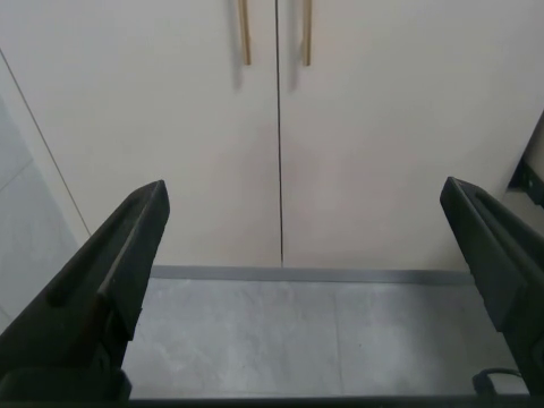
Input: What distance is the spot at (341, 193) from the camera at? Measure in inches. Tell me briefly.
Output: I'd say 27.1 in.
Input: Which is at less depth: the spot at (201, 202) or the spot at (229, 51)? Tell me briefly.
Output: It's the spot at (229, 51).
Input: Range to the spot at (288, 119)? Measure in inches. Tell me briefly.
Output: The spot at (288, 119) sits about 23.5 in away.
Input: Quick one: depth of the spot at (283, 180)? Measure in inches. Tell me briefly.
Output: Close to 26.7 in.
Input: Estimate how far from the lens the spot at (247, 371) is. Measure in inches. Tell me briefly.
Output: It's roughly 30.6 in from the lens.
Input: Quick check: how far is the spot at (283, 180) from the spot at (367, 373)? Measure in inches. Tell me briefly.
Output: It's about 17.5 in.
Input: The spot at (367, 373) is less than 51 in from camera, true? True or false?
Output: True
